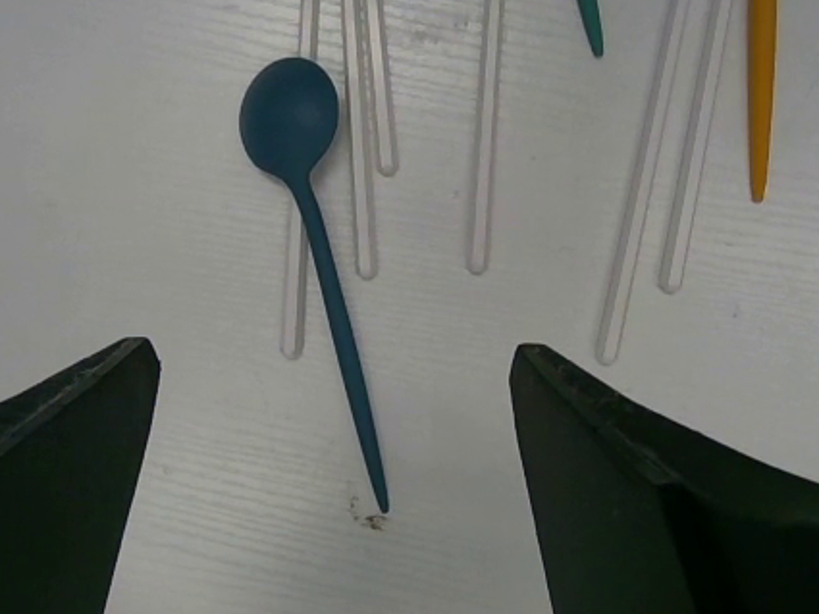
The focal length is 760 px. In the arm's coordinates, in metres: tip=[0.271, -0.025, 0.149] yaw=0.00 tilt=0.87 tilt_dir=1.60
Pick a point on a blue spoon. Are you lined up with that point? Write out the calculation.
Blue spoon: pixel (288, 114)
Going straight down, the gripper lands at: (361, 310)
Offset right in the picture: about -0.025 m
Offset up in the picture: about 0.070 m
Picture right, in the arm's axes = (cos(yaw), sin(yaw)) = (cos(0.00), sin(0.00)) = (1.000, 0.000)
Picture up, in the arm's axes = (-sin(yaw), cos(yaw)) = (0.000, 1.000)
Move = offset right * picture right + offset up * picture up = -0.025 * (1.000, 0.000) + 0.070 * (0.000, 1.000) = (-0.025, 0.070) m
New position = tip + move = (0.271, -0.025) + (-0.025, 0.070) = (0.246, 0.045) m
Distance to move = sqrt((-0.025)^2 + 0.070^2) = 0.074 m
Lined up (within 0.02 m)? 0.074 >= 0.02, so no
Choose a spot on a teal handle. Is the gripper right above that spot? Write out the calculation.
Teal handle: pixel (318, 239)
Going straight down, the gripper lands at: (361, 310)
Offset right in the picture: about -0.015 m
Offset up in the picture: about 0.026 m
Picture right, in the arm's axes = (cos(yaw), sin(yaw)) = (cos(0.00), sin(0.00)) = (1.000, 0.000)
Picture up, in the arm's axes = (-sin(yaw), cos(yaw)) = (0.000, 1.000)
Move = offset right * picture right + offset up * picture up = -0.015 * (1.000, 0.000) + 0.026 * (0.000, 1.000) = (-0.015, 0.026) m
New position = tip + move = (0.271, -0.025) + (-0.015, 0.026) = (0.256, 0.001) m
Distance to move = sqrt((-0.015)^2 + 0.026^2) = 0.030 m
Lined up (within 0.02 m)? 0.030 >= 0.02, so no
